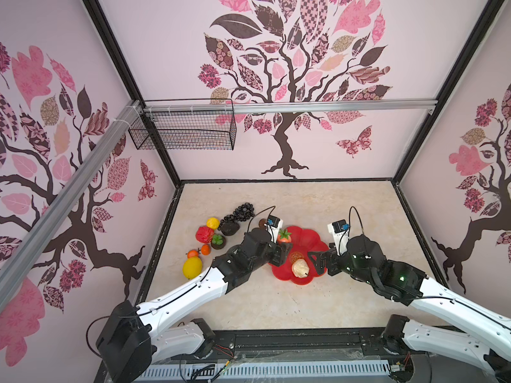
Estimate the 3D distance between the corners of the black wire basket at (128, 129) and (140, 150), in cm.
7.9
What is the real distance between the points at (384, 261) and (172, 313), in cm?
47.0
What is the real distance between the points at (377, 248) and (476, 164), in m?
0.577
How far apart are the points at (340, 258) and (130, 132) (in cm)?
82.4
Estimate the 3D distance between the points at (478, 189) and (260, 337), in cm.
89.2
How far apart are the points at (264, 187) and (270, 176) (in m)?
0.089
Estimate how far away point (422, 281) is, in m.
0.495
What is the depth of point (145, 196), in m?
0.990
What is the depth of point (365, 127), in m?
1.063
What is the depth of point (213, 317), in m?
0.814
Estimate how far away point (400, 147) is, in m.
1.167
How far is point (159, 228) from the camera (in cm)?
110.7
